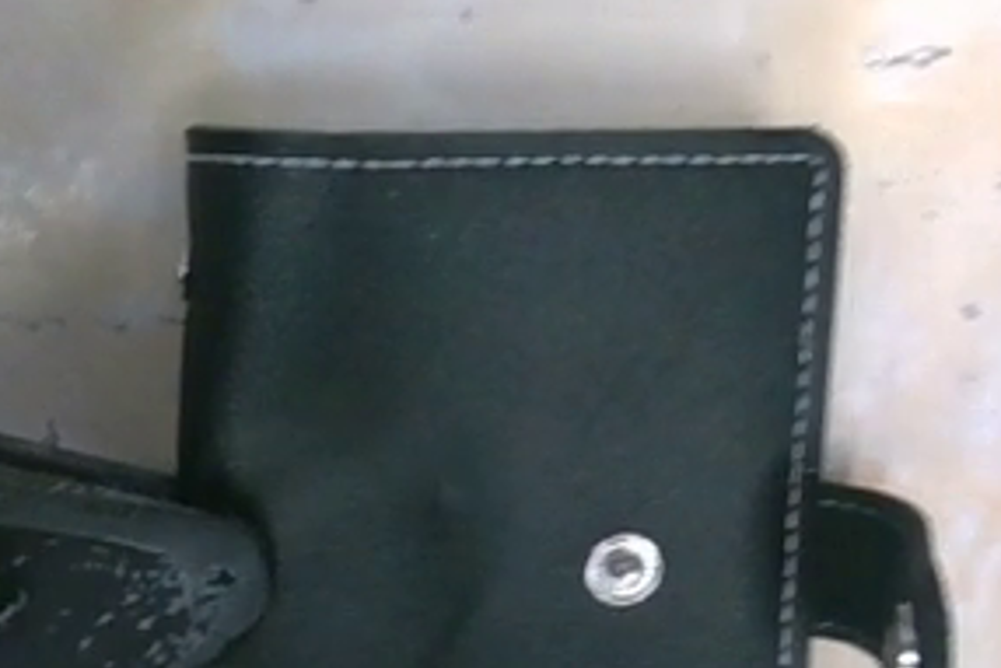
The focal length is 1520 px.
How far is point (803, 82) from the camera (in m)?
0.189
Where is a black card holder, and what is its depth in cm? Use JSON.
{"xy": [509, 320], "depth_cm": 17.8}
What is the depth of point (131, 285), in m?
0.179
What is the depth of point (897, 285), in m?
0.198
